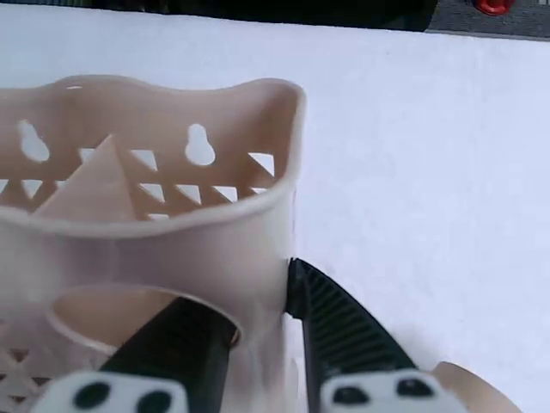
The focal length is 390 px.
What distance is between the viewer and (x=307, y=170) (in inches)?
11.68

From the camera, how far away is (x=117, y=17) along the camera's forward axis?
33.5cm

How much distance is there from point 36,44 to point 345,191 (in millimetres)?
291

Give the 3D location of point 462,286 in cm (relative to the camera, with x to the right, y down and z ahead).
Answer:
(12.5, 5.6, 27.2)

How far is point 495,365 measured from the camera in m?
0.260

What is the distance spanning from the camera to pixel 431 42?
319 millimetres

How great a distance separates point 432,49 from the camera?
0.317m

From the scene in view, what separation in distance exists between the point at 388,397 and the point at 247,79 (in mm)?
285

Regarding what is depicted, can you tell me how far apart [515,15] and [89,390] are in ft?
4.723

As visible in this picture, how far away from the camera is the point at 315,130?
305 millimetres

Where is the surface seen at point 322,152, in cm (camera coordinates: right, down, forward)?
(3.0, -4.2, 30.0)

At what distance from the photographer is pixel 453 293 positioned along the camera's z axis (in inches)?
10.70

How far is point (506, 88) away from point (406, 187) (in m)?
0.116

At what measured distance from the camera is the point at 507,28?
1148 millimetres

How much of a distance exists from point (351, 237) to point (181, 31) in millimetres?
224

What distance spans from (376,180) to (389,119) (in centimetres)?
5.1

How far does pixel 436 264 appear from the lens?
27.7 cm

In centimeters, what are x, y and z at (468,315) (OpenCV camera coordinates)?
(12.7, 7.5, 26.8)
